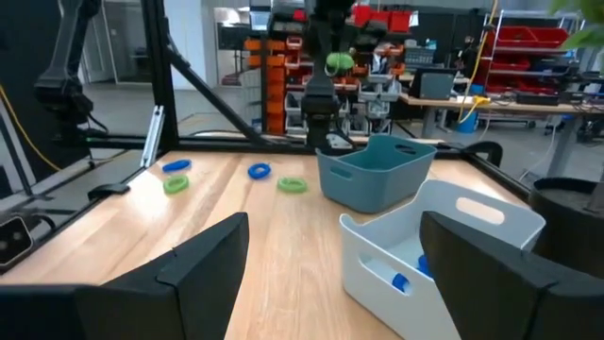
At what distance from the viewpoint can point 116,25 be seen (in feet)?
15.152

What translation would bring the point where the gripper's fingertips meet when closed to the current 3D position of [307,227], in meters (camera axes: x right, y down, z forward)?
(-0.005, 0.062, 0.327)

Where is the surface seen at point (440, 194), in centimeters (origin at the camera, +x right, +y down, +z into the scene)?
(18.4, 3.0, 40.4)

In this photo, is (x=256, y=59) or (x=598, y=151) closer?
(x=256, y=59)

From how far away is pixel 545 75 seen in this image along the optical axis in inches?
139.05

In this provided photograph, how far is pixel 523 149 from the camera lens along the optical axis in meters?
3.419

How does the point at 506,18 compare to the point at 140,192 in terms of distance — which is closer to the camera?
the point at 140,192

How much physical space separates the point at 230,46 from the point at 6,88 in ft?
10.302

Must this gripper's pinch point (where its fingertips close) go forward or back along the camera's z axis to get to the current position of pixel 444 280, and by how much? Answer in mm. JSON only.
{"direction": "back", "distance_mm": 18}

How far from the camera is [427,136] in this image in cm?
251.9

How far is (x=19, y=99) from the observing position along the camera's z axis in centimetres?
217.0

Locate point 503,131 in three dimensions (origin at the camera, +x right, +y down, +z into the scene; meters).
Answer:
(2.779, -0.549, 4.153)

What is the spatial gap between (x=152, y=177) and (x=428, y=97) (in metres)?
2.094

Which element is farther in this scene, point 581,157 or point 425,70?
point 581,157

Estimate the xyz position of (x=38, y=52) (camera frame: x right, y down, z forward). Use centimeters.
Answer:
(-205.5, -92.3, 231.8)

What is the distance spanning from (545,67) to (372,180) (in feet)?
15.062

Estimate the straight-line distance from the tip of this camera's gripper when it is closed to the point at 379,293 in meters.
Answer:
0.203

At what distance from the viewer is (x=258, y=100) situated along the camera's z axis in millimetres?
2755

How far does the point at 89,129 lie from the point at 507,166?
3.336 meters

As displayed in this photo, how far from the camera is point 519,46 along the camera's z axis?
354.8 centimetres

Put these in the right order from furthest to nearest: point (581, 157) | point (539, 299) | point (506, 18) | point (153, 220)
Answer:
point (506, 18), point (581, 157), point (153, 220), point (539, 299)

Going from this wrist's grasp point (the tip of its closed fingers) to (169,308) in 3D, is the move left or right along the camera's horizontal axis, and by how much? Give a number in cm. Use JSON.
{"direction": "left", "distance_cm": 3.5}

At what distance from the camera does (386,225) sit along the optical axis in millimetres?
369

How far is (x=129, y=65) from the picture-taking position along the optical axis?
4823 mm

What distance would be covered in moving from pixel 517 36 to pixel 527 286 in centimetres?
461.8

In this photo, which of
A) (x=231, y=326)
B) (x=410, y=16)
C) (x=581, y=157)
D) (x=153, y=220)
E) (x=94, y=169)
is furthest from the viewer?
(x=581, y=157)

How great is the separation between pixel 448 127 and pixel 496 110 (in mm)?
1855
